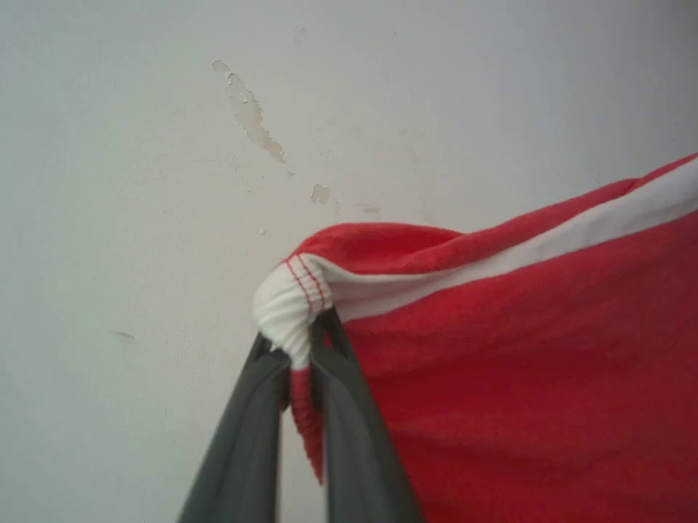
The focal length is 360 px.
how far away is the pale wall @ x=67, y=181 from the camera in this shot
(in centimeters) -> 23.8 cm
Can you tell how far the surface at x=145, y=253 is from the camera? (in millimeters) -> 254 mm
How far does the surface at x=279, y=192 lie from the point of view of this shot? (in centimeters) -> 30.0 cm
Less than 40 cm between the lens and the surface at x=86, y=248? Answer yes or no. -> Yes
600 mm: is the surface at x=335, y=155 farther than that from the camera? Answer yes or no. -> No
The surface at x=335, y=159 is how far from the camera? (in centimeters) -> 32.2 cm
